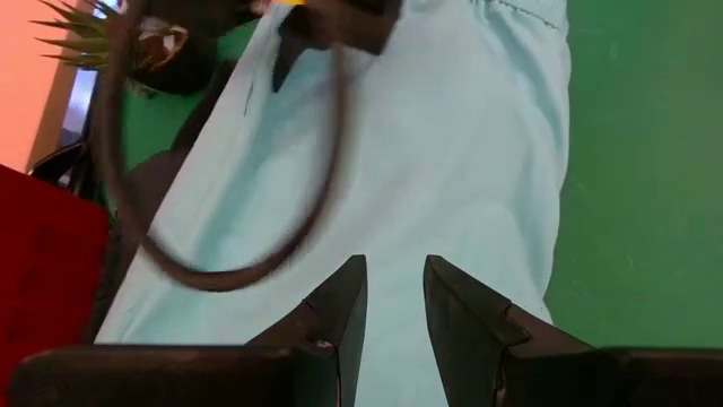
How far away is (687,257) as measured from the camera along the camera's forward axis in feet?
0.740

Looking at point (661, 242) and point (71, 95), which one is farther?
point (71, 95)

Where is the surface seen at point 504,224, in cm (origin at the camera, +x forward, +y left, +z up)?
(26.2, -10.0, -1.2)

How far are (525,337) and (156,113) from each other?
49.1cm

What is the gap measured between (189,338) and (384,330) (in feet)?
0.500

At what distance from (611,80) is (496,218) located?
0.144 meters

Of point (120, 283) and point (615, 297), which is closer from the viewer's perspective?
point (615, 297)

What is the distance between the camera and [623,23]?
0.295 metres

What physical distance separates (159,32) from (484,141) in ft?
1.121

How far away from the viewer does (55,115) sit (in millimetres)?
479

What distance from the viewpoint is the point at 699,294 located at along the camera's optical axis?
217 mm

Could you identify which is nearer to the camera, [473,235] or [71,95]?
[473,235]

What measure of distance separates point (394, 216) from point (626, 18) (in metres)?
0.251

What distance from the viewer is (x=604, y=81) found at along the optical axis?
28.2cm

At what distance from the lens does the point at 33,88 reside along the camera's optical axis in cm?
49.1

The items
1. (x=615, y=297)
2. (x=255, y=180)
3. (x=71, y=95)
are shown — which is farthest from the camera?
(x=71, y=95)

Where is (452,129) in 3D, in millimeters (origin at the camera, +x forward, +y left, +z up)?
(295, -71, 63)

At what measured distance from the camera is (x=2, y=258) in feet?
0.855

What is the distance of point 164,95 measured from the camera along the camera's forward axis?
449mm

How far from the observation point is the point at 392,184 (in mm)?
291

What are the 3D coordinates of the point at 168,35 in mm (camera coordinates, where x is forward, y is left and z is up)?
(376, 204, 179)

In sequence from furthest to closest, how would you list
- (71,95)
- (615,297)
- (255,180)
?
(71,95), (255,180), (615,297)

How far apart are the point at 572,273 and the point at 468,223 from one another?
0.245 ft
